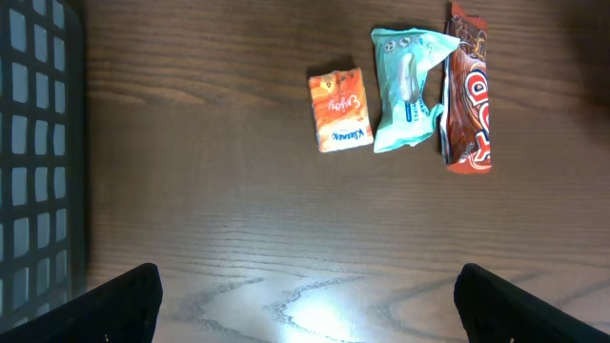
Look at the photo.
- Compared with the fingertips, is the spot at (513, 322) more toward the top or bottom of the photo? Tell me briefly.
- The spot at (513, 322) is closer to the bottom edge than the fingertips.
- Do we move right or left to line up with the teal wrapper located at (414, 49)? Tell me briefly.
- Right, I think.
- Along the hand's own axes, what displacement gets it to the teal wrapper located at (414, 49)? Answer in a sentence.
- Move the gripper 9.8 cm right, 4.9 cm up and 23.5 cm forward.
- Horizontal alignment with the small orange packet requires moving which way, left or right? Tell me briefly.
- Going by the photo, right.
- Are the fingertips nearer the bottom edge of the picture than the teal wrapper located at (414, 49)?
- Yes.
